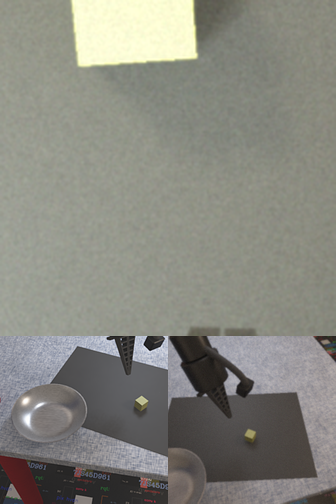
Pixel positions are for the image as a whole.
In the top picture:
Of the cube at (131, 0) and the spot at pixel (257, 22), which one is farther from the camera? Format: JSON
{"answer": "spot at pixel (257, 22)"}
depth of the spot at pixel (234, 249)
Measure in m. Format: JSON
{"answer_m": 0.196}
How far is the spot at pixel (319, 192) from me, looking through this camera in m? Format: JSON
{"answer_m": 0.194}
From this vantage point, how far off is the spot at pixel (335, 249) in m? Format: JSON
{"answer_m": 0.196}
